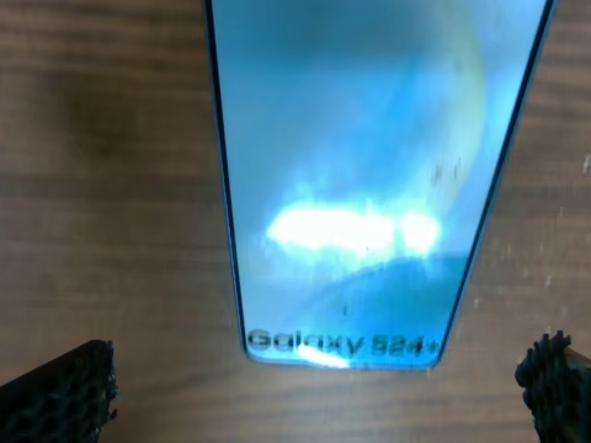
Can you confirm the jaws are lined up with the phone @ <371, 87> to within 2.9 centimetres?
nope
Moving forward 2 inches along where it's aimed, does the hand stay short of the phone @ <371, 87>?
nope
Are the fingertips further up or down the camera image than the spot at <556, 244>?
down
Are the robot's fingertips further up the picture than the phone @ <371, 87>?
nope
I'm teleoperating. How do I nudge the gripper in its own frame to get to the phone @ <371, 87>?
right: 1.6 centimetres / up: 5.9 centimetres / forward: 2.8 centimetres
